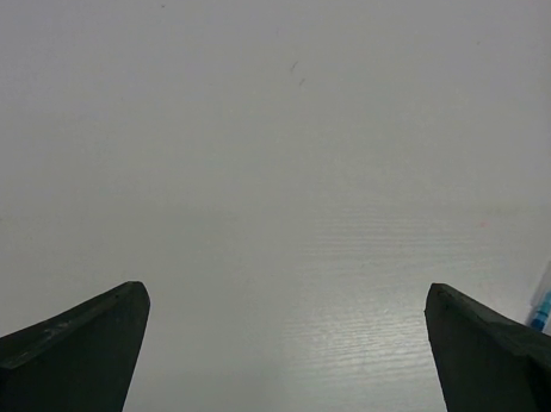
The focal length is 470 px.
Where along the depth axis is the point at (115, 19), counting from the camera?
about 41.4 cm
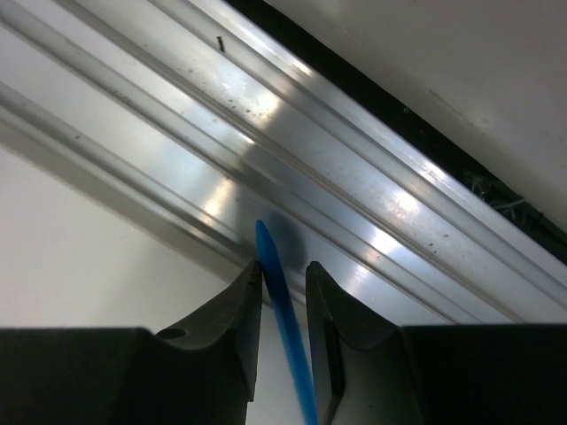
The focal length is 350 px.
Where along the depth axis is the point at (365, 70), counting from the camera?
about 16.3 cm
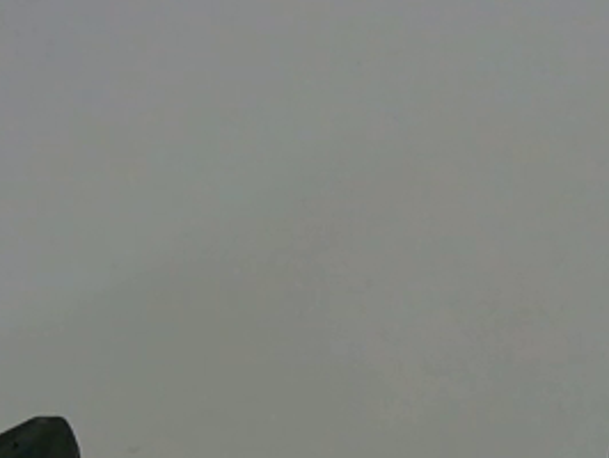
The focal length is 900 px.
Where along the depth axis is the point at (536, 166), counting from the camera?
about 33.5 cm
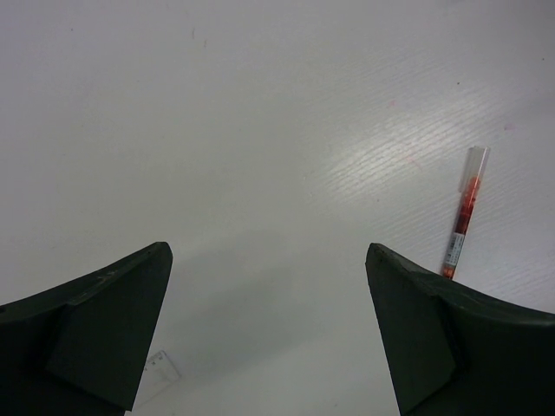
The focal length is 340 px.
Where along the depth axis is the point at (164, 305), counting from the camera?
about 33.2 cm
